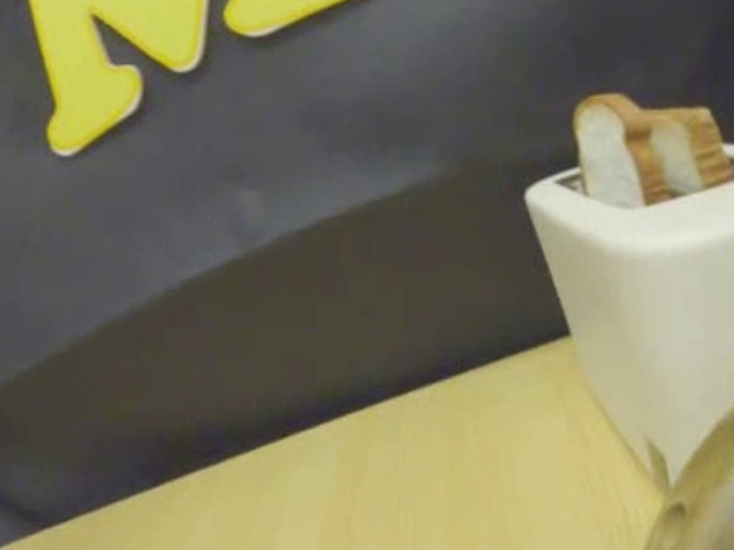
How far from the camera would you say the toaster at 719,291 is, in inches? 7.9
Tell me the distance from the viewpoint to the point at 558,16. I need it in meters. 0.384
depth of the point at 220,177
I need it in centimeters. 48.9
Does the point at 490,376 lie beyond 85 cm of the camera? nope
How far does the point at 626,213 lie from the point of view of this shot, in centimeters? 25.4
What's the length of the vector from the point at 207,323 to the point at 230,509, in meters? 0.178
